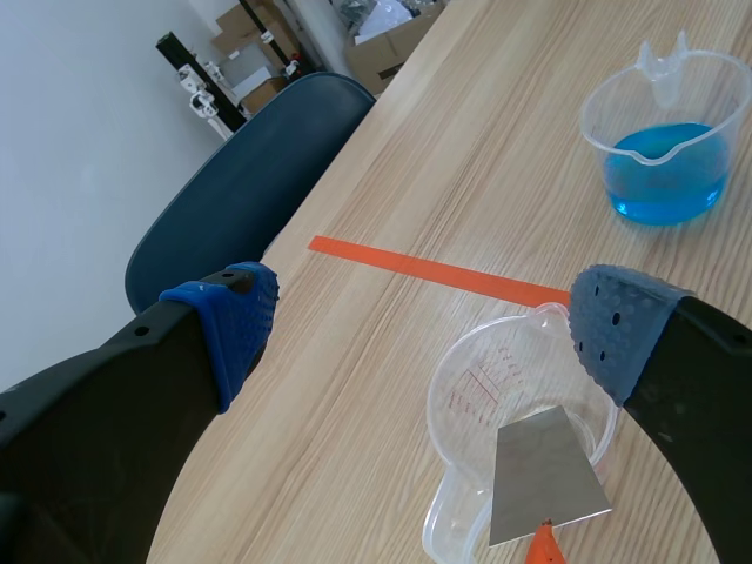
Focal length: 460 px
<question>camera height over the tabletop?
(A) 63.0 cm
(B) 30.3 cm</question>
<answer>(B)</answer>
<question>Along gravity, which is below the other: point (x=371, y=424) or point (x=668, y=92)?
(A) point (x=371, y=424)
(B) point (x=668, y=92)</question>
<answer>(A)</answer>
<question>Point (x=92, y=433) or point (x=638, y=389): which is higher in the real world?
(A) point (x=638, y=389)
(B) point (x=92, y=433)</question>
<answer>(B)</answer>
